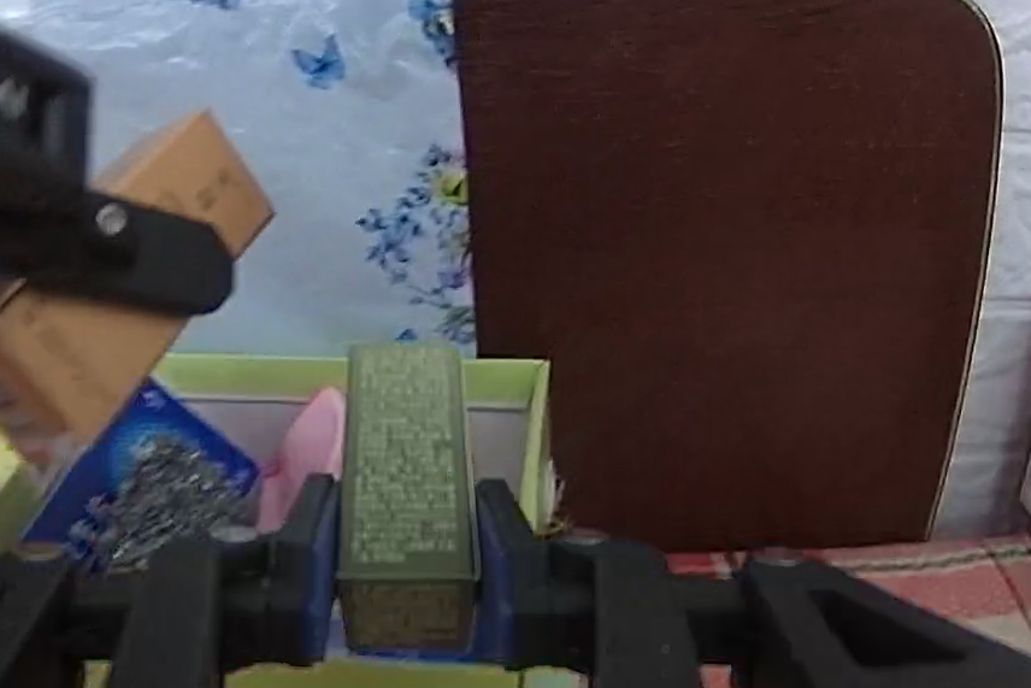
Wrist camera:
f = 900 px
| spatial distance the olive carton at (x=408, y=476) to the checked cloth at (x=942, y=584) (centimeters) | 29.4 |
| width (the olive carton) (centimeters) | 2.0 |
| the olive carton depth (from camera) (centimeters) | 13.5 |
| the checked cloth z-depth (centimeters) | 30.3 |
